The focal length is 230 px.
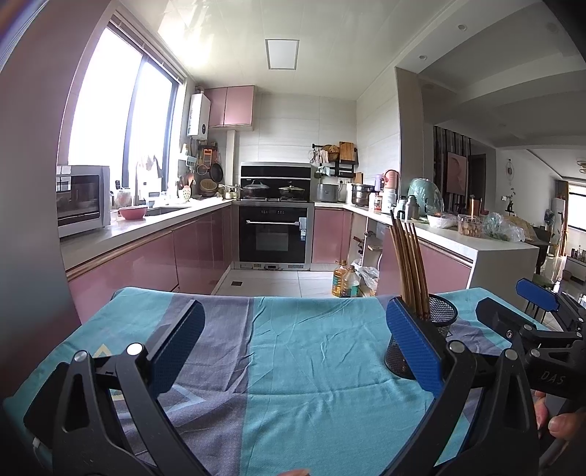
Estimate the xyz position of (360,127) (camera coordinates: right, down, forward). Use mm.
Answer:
(866, -1430, 2640)

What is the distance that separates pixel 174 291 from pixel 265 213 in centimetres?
151.7

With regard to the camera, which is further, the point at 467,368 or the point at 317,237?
the point at 317,237

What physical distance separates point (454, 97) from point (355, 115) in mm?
1463

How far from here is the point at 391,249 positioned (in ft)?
4.404

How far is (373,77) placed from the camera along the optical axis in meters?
1.937

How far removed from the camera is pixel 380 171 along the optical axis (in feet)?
7.078

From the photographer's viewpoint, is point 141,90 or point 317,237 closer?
point 141,90

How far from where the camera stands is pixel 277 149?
2826 millimetres

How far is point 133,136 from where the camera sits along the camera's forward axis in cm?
138.2

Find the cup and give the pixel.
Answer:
(440, 322)

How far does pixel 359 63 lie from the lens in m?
1.714

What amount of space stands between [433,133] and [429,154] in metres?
0.432

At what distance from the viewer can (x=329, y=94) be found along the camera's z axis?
2617mm

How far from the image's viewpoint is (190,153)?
2.248 metres

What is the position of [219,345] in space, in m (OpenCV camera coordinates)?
(-0.115, 0.166, 0.300)

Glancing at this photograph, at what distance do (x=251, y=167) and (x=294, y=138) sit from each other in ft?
2.281

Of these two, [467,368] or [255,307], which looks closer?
[467,368]
